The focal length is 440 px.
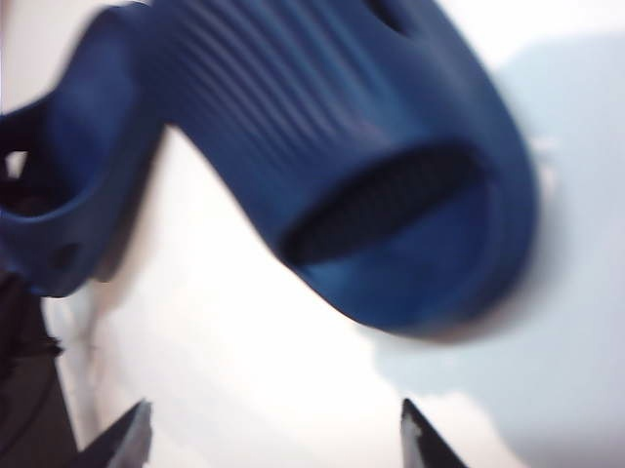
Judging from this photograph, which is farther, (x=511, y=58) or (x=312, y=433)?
(x=312, y=433)

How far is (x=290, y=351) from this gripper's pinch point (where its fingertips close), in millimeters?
158

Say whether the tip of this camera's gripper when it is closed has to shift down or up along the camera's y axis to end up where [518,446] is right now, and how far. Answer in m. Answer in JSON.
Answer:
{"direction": "down", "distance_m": 0.041}

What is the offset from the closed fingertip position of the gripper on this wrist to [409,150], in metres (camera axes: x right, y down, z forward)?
(0.035, -0.061, 0.031)

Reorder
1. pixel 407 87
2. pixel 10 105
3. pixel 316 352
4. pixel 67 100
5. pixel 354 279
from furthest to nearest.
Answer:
pixel 10 105, pixel 67 100, pixel 316 352, pixel 354 279, pixel 407 87

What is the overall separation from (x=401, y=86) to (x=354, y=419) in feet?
0.539

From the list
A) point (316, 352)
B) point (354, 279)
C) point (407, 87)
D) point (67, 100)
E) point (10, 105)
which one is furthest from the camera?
point (10, 105)

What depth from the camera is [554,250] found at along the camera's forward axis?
0.143 m

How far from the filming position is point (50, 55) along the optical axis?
476 millimetres

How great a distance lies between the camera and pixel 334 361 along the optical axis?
0.739 ft

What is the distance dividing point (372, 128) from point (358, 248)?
55mm

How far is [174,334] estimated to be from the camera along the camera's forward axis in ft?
1.167

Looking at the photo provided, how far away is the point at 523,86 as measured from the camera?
14.3 cm

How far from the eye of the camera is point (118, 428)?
0.269 feet

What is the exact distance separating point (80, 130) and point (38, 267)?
0.387 feet

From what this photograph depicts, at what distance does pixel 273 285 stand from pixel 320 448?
92mm

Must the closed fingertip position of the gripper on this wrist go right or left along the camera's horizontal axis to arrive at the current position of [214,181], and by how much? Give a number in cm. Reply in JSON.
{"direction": "left", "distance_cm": 5.7}

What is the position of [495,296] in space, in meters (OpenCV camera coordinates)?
(0.059, 0.021, 0.148)

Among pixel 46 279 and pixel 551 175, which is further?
pixel 46 279

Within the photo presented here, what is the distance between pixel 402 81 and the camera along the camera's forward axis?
0.418ft

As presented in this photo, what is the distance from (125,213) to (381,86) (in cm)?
32.4

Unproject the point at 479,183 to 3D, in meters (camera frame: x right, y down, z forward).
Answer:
(0.048, -0.015, 0.133)

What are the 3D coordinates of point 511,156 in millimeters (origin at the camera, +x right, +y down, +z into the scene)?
(58, -23, 134)

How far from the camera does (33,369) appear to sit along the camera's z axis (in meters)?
0.626

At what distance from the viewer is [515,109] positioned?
0.146 metres

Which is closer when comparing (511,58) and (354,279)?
(511,58)

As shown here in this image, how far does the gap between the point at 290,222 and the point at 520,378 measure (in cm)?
9.8
